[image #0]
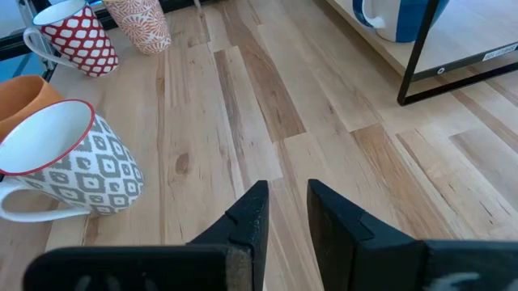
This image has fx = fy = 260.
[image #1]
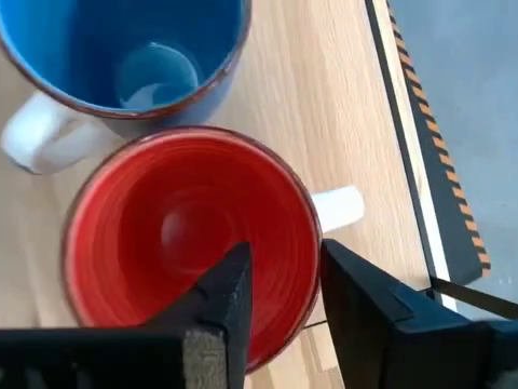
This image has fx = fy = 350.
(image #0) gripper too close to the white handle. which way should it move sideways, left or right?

Right.

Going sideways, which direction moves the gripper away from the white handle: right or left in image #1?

Right.

